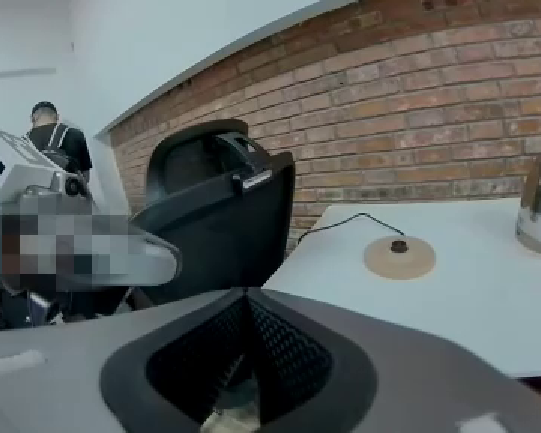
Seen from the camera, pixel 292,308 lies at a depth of 8.7 cm.
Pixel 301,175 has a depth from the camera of 92.1 cm.
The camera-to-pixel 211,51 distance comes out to 73.1 cm.
